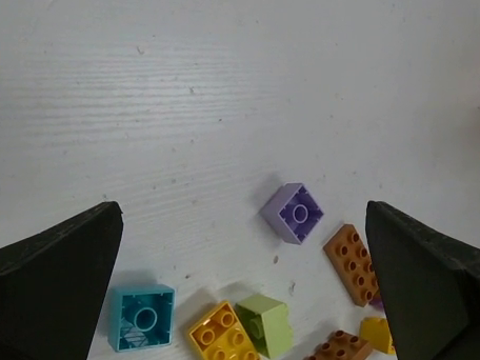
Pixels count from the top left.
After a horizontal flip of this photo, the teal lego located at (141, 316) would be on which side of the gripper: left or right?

right

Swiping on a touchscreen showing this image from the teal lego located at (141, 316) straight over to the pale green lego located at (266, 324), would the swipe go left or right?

right

